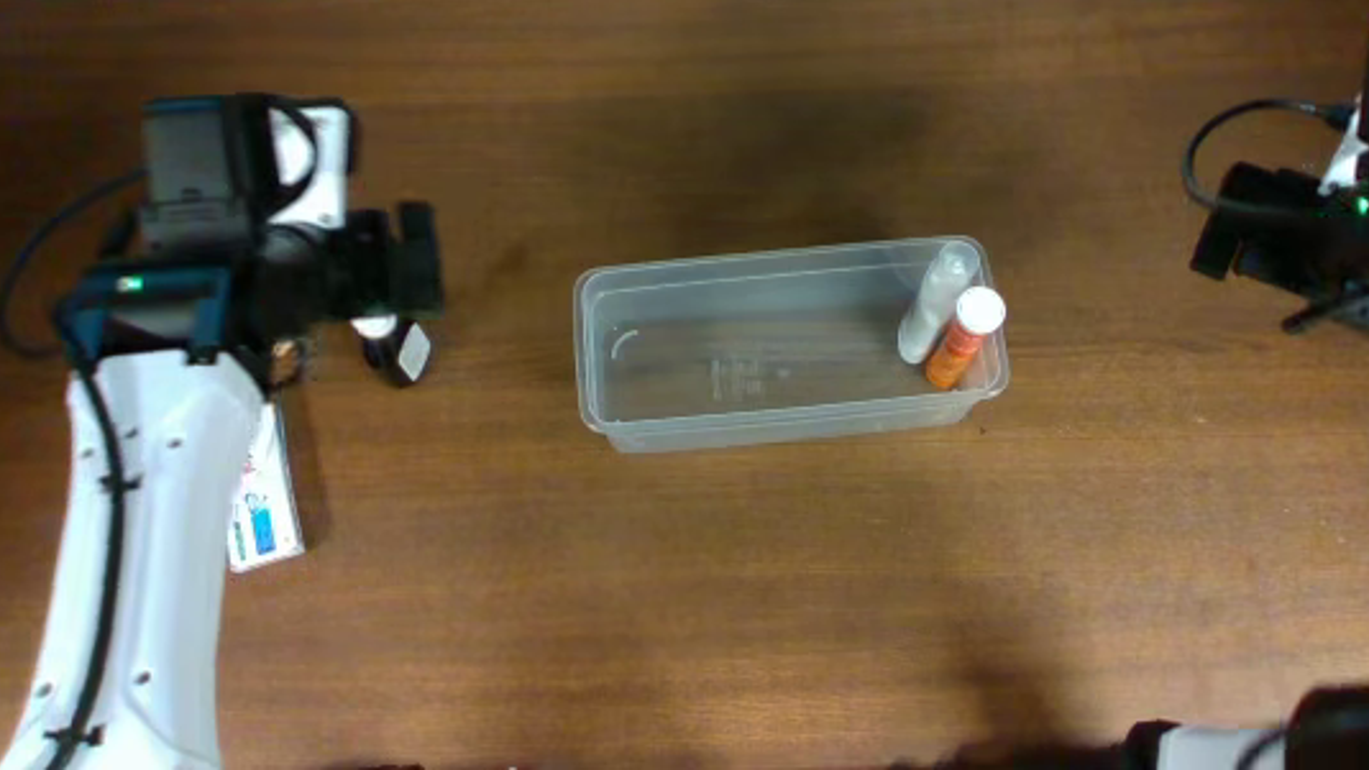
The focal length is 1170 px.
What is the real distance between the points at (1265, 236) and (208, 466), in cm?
55.3
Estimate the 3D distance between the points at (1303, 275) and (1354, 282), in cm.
4.2
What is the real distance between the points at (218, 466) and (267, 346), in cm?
7.3
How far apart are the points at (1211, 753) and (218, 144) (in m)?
0.595
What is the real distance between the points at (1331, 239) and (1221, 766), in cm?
28.1
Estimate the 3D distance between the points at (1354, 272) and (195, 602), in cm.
56.6
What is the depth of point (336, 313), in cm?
68.3
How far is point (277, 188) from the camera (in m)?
0.589
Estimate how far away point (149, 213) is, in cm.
54.9
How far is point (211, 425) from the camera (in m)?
0.476
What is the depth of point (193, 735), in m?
0.422
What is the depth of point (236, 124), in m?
0.567
